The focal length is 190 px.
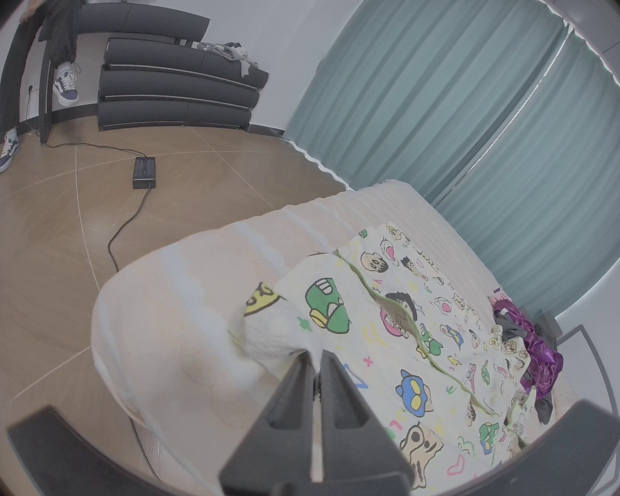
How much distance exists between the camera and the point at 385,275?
234 millimetres

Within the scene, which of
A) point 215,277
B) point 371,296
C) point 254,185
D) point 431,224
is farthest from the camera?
point 254,185

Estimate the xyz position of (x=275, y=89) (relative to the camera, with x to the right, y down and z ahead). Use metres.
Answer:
(-0.307, -1.394, 1.409)

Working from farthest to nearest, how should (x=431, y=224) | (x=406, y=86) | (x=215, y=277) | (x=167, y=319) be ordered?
(x=406, y=86)
(x=431, y=224)
(x=215, y=277)
(x=167, y=319)

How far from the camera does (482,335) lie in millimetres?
291

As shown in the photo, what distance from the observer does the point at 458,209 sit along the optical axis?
1.290 meters

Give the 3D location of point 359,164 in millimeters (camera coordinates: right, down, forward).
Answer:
(455, -767, 1668)

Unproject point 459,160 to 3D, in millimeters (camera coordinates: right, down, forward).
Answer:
(1154, -690, 1178)

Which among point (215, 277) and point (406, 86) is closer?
point (215, 277)

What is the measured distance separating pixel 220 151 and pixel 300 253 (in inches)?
50.42

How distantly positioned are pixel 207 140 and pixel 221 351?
1.473 m

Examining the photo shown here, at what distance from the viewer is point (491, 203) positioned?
1.128 metres

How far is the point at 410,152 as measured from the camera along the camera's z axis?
1380mm

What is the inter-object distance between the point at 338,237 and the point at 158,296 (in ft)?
0.678

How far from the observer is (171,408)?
0.067 m

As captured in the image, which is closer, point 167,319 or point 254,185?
point 167,319

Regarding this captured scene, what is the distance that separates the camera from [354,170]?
1720mm

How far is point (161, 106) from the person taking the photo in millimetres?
882

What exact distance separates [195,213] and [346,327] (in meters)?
0.772

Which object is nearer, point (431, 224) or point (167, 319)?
point (167, 319)

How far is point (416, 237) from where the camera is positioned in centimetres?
46.6

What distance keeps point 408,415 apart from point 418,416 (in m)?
0.021

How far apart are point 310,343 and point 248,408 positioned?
5.2cm
